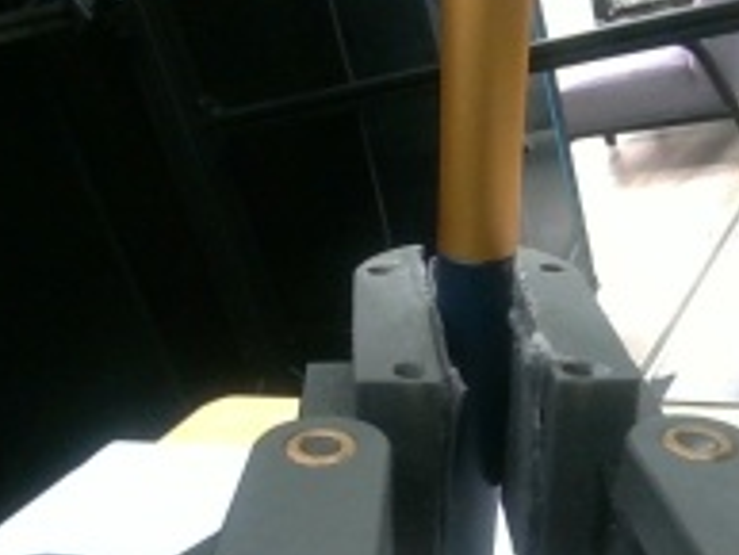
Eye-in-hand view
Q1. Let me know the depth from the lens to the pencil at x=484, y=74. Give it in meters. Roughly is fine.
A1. Its depth is about 0.1 m.

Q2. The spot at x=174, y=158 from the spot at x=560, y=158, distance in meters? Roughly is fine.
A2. About 1.0 m.

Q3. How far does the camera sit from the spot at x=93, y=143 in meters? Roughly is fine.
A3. Depth: 1.4 m.

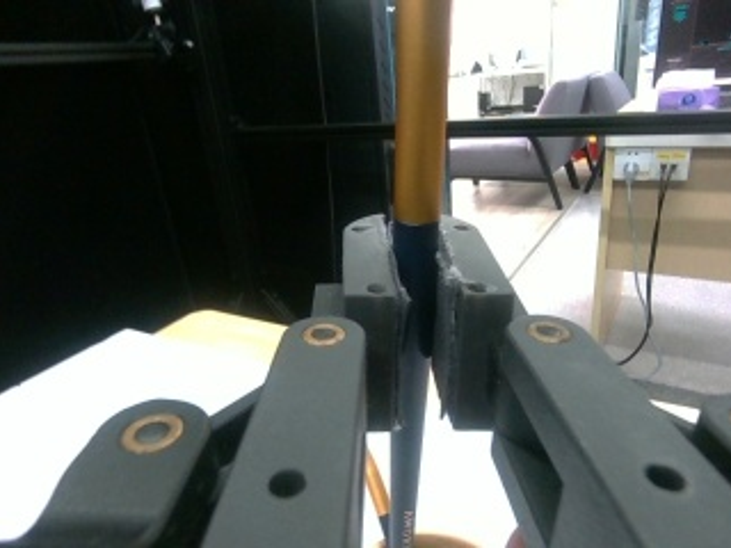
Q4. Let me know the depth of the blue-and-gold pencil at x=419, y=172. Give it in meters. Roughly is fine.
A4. Its depth is about 0.1 m.

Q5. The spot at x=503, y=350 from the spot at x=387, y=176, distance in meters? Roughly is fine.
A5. About 1.5 m.

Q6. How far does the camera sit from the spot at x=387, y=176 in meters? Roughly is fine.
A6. Depth: 1.5 m.

